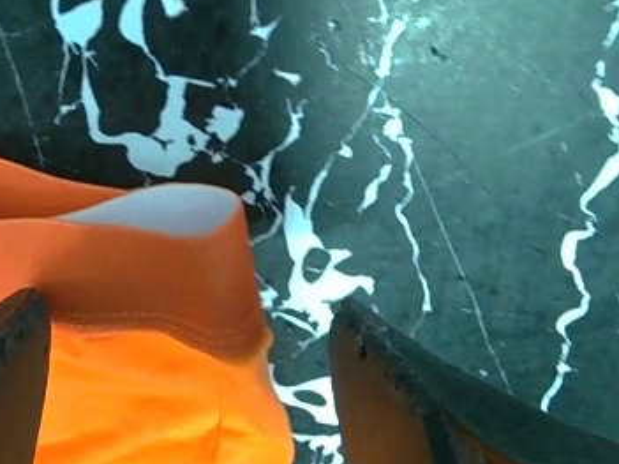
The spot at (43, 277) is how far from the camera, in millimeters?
Somewhere near 142 mm.

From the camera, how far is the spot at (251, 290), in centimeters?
It's 14.8 cm away.

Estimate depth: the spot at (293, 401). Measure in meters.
Its depth is about 0.200 m.

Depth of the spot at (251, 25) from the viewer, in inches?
The camera is 5.5 in from the spot at (251, 25).

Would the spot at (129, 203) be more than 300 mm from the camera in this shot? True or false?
False.

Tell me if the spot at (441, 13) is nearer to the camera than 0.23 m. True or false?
True.

